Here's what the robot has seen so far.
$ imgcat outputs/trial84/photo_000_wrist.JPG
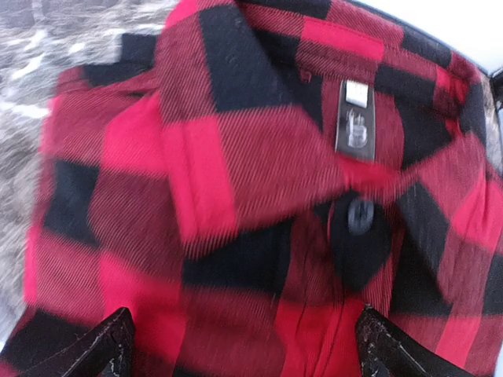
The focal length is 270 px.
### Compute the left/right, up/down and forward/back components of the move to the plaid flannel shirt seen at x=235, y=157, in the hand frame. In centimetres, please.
Left by 0.3 centimetres; up by 6.1 centimetres; forward by 1.7 centimetres.

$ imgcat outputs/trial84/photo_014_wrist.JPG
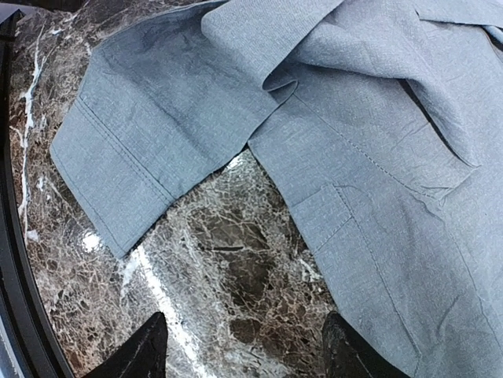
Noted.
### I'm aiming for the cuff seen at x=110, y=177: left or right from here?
Left.

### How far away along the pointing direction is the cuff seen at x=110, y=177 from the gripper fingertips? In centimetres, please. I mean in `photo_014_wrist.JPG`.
About 8.8 centimetres.

